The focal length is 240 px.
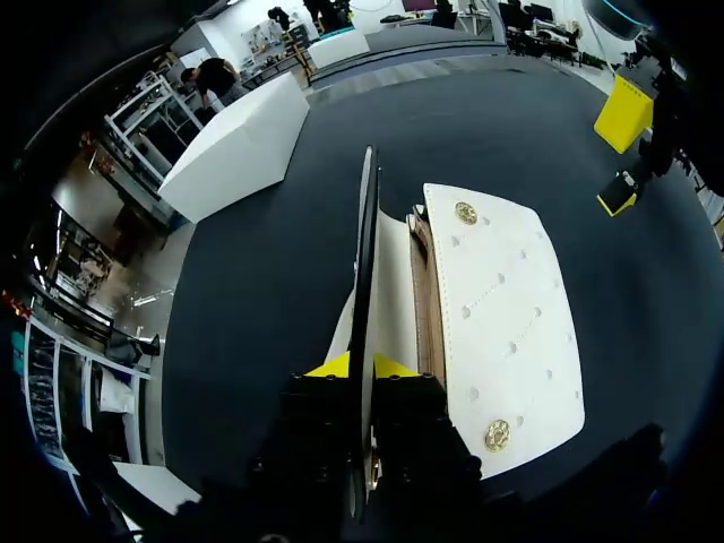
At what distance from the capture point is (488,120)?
33.4 centimetres

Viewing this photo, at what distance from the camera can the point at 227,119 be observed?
1.341ft

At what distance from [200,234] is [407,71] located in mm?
767

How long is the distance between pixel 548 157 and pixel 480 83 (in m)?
0.343

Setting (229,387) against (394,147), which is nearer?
(229,387)

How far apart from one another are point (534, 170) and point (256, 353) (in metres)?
0.456

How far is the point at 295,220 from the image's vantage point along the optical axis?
0.357 meters

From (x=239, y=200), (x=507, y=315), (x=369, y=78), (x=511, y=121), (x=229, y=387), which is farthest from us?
(x=369, y=78)

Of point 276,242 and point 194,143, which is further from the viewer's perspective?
point 194,143

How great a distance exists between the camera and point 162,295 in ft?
6.607

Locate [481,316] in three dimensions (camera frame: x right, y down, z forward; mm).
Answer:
(70, 27, 126)

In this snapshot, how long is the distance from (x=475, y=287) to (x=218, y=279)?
0.390m

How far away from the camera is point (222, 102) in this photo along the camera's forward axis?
2725 millimetres

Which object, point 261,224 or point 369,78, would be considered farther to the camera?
point 369,78

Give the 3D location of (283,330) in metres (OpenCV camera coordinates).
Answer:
(-0.095, 0.074, 0.273)

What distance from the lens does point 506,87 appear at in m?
0.380

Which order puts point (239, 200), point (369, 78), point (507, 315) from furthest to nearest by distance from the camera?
point (369, 78) → point (239, 200) → point (507, 315)

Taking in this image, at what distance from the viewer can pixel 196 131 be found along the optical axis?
2542mm

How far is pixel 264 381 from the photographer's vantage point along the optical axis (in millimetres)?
248

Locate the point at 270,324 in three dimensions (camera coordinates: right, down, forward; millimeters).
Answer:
(-115, 69, 283)

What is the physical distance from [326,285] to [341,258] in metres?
0.038

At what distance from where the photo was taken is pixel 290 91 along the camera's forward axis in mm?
491

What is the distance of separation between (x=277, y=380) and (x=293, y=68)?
5.600 m
